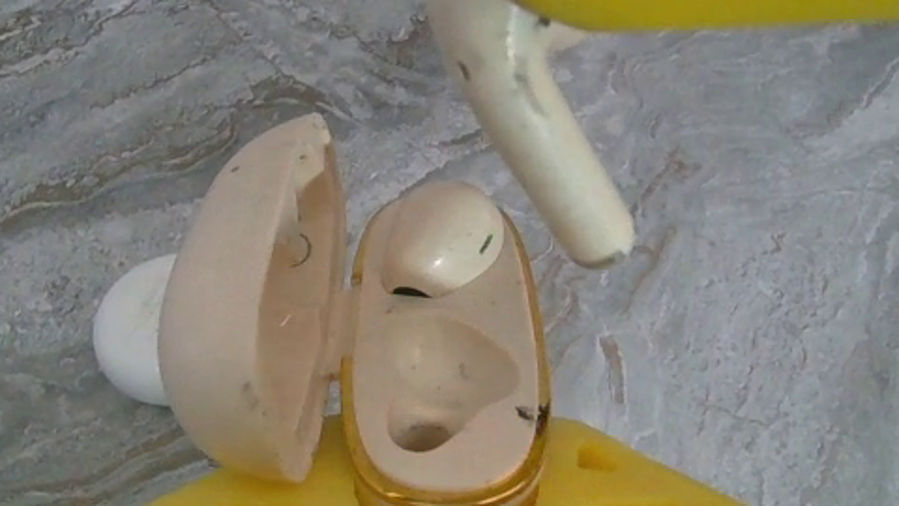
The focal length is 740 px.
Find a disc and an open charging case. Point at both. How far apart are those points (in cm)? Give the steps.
Disc: pixel (132, 330), depth ~ 21.6 cm
Open charging case: pixel (441, 401), depth ~ 7.8 cm
Difference across the image ~ 9.0 cm
Depth difference = 21.6 - 7.8 = 13.8 cm
Straight-line distance = sqrt(difference across the image**2 + depth difference**2) = sqrt(9.0**2 + 13.8**2) = 16.5 cm
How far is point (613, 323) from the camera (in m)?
0.251
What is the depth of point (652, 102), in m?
0.330
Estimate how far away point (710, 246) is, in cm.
27.6
